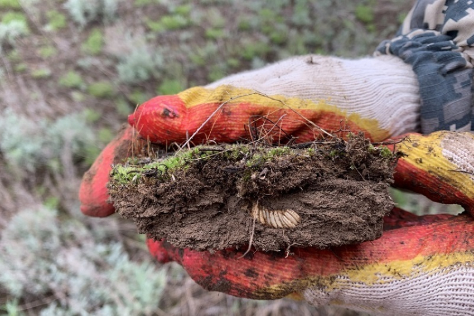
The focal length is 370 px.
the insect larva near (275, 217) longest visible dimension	0.9 inches.
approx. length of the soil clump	5.3 inches.
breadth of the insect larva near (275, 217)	0.3 inches.
